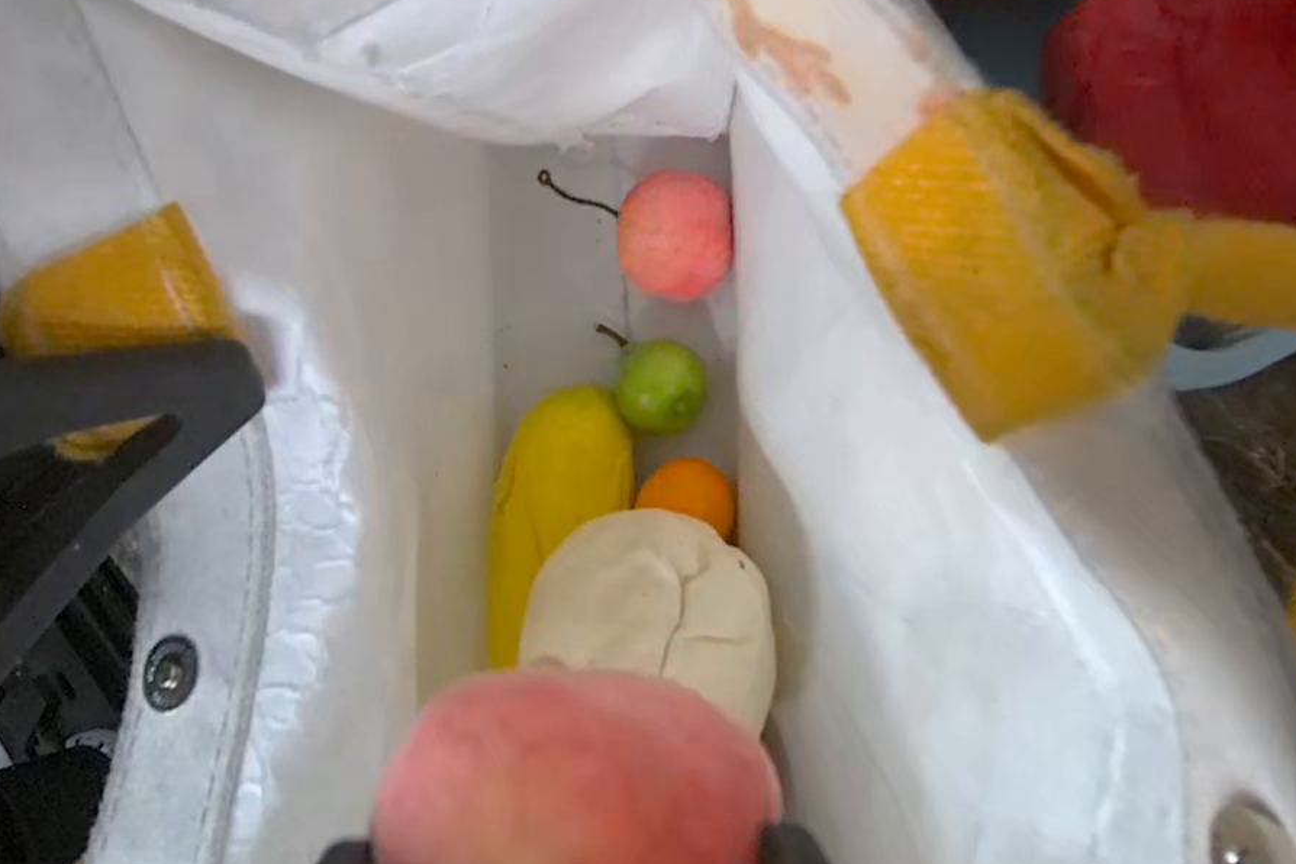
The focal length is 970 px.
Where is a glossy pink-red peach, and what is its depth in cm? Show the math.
Pixel: (674, 213)
Edges: (618, 236), (731, 236)
Size in the image = 731 - 618 = 113 px
Actual size ≈ 3.6 cm
Depth = focal length * actual size / size in the image = 970 * 3.6 / 113 = 30.9 cm
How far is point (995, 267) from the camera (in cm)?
12.1
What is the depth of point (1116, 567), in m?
0.14
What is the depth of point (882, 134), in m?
0.13
